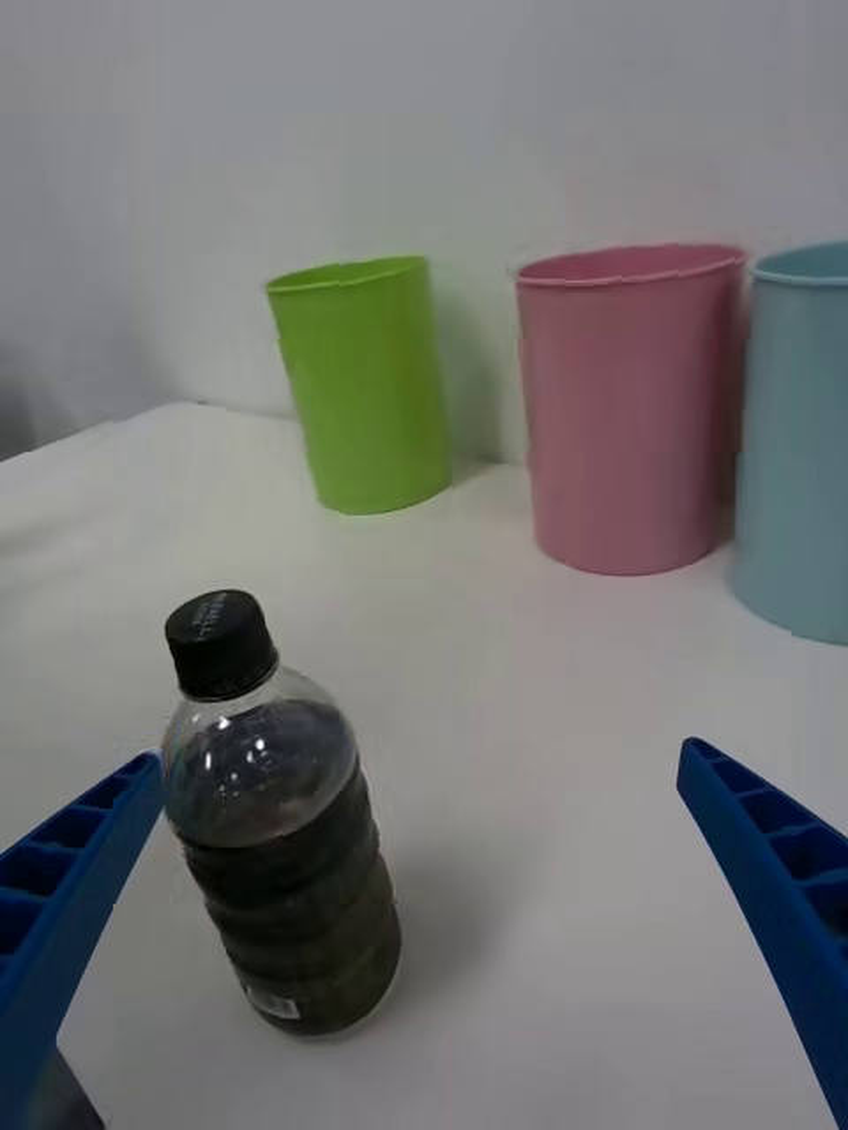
the lime green bin at (363,362) width estimate: 14 cm
true width of the bottle at (269,798): 6 cm
the pink bin at (626,382)_width: 14 cm
est. length of the lime green bin at (363,362): 27 cm
the pink bin at (626,382) max extent: 27 cm
the pink bin at (626,382) depth estimate: 47 cm
